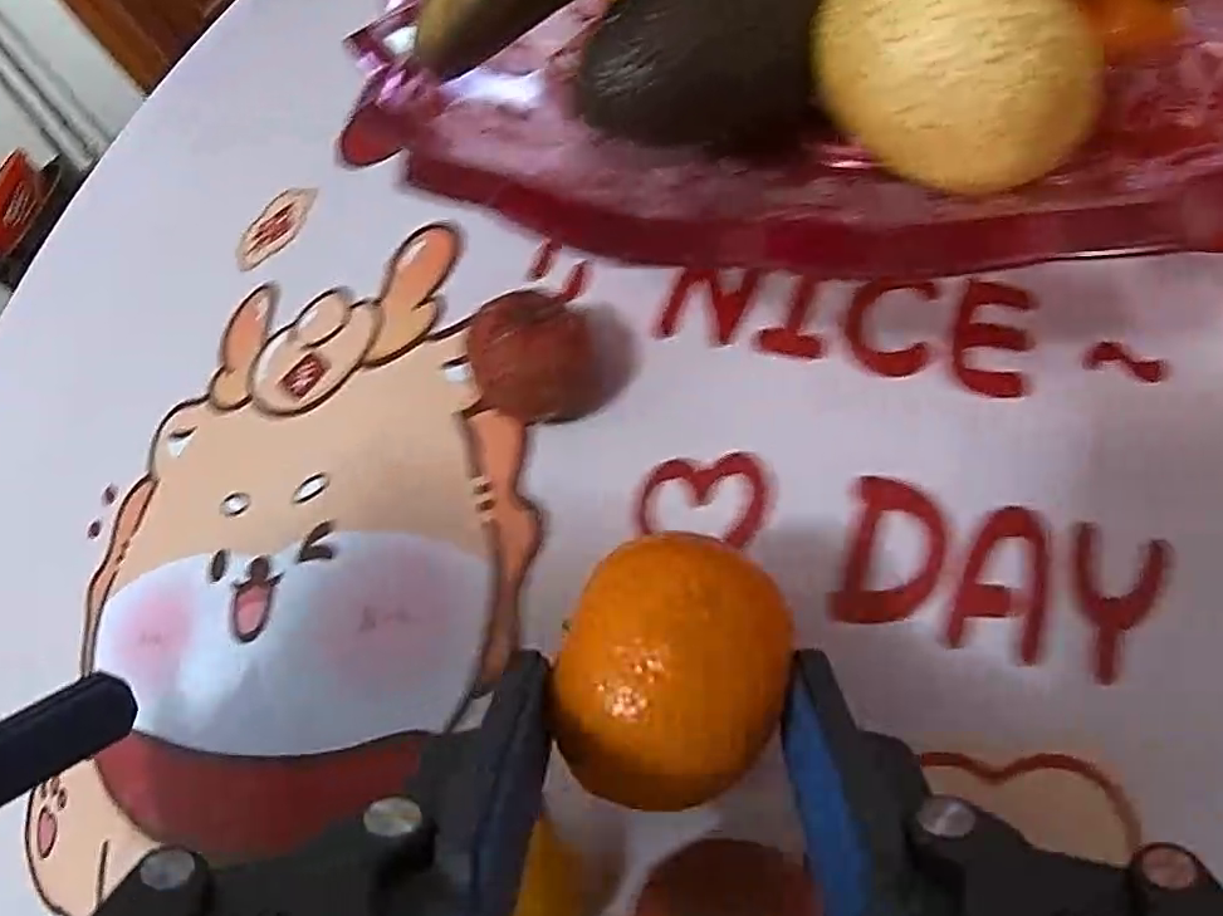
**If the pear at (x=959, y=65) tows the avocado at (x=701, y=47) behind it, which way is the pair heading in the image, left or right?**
right

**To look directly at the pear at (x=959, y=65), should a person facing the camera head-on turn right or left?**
left

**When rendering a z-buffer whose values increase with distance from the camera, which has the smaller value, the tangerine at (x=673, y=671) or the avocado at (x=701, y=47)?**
the tangerine

